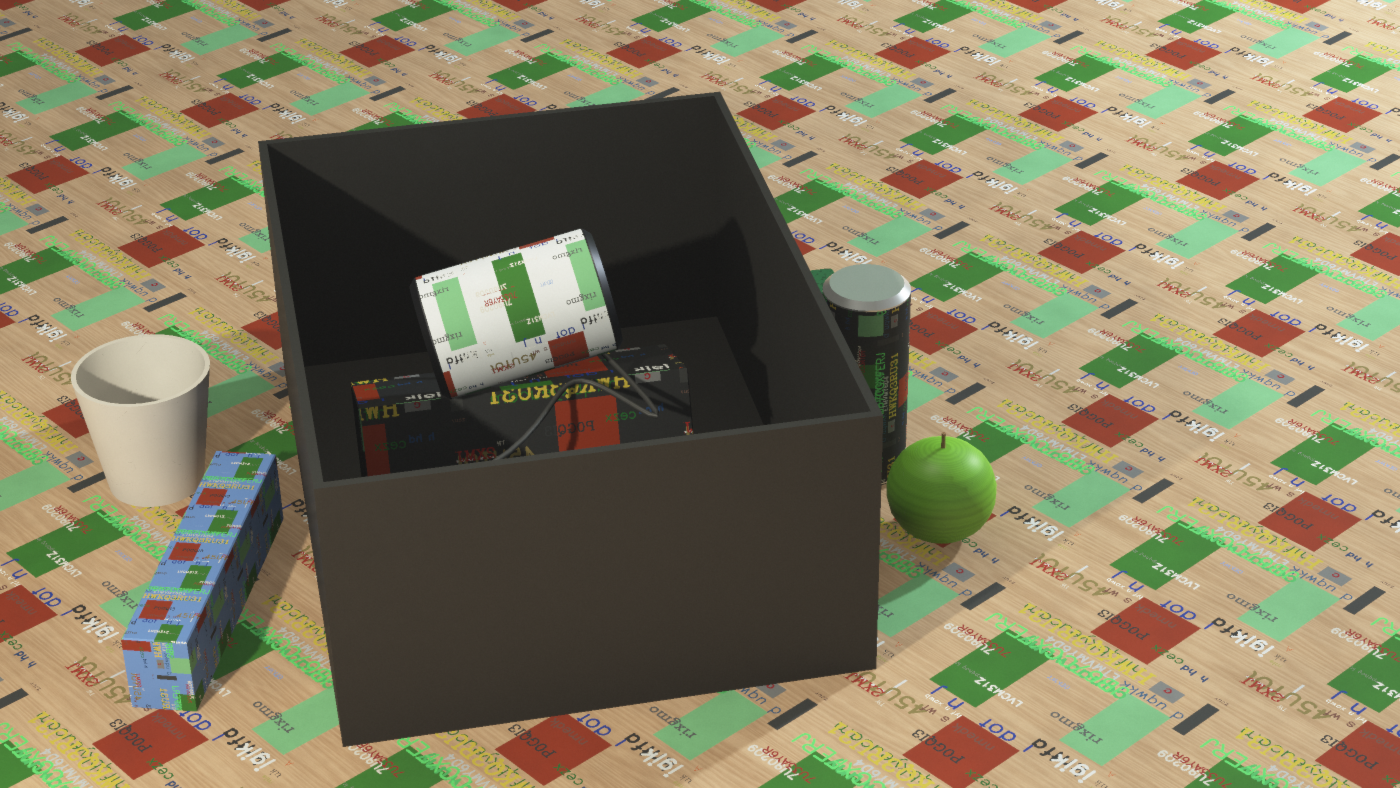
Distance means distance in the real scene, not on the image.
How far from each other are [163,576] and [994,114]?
852mm

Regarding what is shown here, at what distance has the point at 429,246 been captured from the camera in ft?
5.715

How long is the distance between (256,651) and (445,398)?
0.183 m

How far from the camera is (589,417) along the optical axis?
157.8cm

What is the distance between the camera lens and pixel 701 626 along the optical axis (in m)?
1.451

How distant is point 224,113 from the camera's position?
209.9 cm

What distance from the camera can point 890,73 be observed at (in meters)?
2.143

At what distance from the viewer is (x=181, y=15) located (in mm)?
2258

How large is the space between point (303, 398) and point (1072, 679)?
0.453m

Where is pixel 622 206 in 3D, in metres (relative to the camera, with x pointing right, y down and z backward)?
(-0.051, -0.124, -1.757)

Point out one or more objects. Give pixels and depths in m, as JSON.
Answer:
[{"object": "cup", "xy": [148, 434], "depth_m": 1.601}]

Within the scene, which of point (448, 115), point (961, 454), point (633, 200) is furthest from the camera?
point (448, 115)

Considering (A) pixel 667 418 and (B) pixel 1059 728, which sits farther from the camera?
(A) pixel 667 418

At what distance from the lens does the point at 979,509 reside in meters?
1.566

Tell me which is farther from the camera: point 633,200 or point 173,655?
point 633,200

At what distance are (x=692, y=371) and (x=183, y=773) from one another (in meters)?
0.482

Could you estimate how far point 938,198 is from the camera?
6.439 feet

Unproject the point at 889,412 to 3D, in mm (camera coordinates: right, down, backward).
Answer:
(115, 11, -1615)
